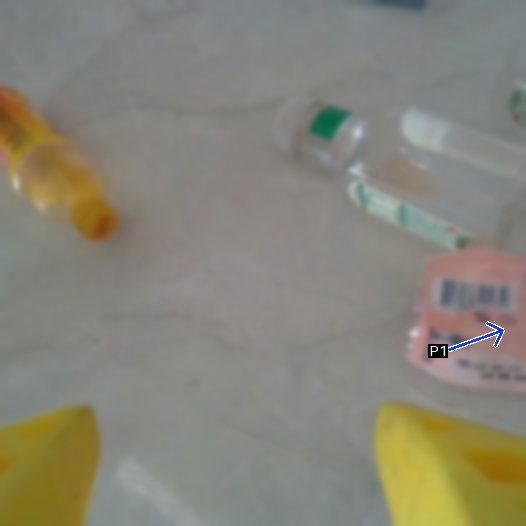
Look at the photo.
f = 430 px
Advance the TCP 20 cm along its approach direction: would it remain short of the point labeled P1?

Nope.

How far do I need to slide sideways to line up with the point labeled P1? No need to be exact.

12 cm to the right.

